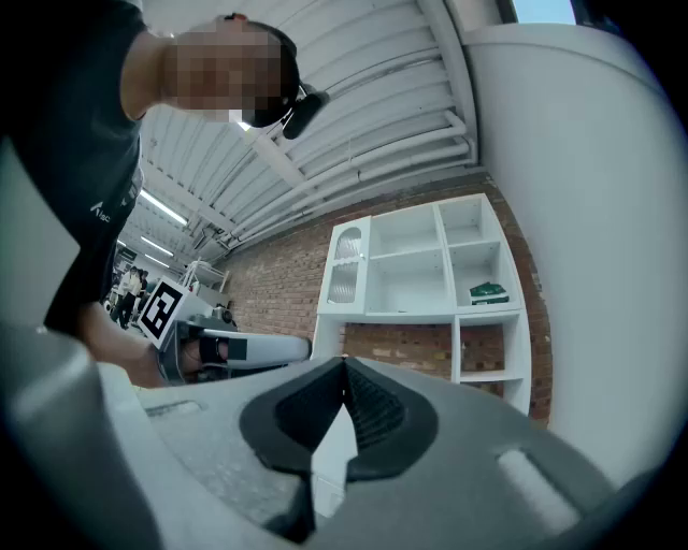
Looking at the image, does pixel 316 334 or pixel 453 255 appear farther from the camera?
pixel 316 334

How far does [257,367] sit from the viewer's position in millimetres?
133

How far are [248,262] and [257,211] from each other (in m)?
0.992

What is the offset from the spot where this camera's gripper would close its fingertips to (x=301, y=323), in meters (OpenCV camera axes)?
(-0.394, 0.419, 1.327)

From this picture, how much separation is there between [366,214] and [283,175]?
1.223 m

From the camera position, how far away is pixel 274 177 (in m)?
2.097

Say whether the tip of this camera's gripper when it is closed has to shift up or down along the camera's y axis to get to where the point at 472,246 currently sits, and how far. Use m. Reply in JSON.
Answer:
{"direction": "up", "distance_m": 0.183}

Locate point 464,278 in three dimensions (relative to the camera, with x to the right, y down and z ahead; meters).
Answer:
(0.711, 0.035, 0.834)

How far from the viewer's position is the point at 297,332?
141.5 cm

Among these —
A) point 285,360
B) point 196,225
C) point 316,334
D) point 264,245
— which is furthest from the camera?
point 196,225

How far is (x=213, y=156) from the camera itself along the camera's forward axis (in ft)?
5.714

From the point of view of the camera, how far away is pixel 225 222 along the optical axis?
3.093 m

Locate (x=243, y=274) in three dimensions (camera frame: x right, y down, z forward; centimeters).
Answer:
(-180.8, 2.9, 262.1)

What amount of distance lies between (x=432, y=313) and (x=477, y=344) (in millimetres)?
428

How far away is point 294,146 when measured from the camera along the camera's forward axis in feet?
5.362

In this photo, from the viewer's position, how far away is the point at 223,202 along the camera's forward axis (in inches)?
103.22

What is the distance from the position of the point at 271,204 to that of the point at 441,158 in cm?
206.6

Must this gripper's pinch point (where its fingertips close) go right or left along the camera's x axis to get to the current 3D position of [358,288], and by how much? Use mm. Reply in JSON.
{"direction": "right", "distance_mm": 81}

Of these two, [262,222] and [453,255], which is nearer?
[453,255]

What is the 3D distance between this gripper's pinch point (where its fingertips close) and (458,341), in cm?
66.9

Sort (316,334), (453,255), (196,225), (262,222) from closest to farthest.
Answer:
(453,255), (316,334), (262,222), (196,225)

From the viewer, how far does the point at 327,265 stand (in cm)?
108.9

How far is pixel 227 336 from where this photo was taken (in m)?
0.126

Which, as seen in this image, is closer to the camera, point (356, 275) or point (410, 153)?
point (356, 275)

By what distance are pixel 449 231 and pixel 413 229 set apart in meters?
0.260

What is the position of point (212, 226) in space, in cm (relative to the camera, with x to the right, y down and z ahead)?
(-332.7, -117.4, 332.5)

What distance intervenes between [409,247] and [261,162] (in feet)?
7.453
